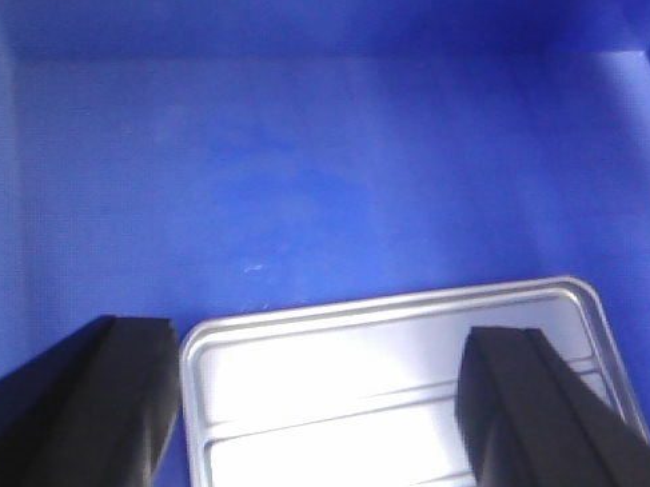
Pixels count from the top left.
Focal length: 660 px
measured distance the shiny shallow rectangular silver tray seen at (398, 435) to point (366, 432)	0.6in.
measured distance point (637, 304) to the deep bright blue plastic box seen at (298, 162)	8.7in.
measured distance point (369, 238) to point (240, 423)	4.9in.
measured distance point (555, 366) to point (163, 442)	2.4in.
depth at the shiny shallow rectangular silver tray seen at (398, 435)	12.9in.
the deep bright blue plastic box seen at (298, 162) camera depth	14.9in.
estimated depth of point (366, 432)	12.8in.
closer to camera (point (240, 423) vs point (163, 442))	Point (163, 442).
